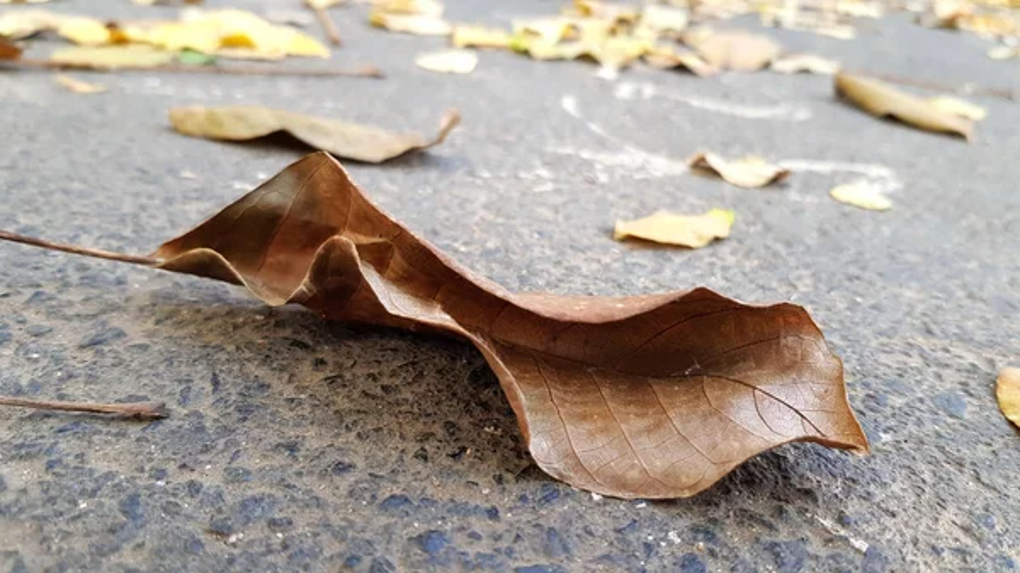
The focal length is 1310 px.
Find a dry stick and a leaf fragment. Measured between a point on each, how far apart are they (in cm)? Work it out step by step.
Dry stick: pixel (201, 68), depth ≈ 42.7 cm
Leaf fragment: pixel (306, 130), depth ≈ 36.4 cm
Difference in the image plane ≈ 5.2 cm
Depth difference = 42.7 − 36.4 = 6.3 cm
Total distance = √(difference in the image plane² + depth difference²) = √(5.2² + 6.3²) = 8.2 cm
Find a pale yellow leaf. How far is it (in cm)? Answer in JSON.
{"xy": [900, 106], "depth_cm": 46.0}
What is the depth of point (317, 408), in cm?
26.1
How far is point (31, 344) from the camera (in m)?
0.268
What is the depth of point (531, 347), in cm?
26.3
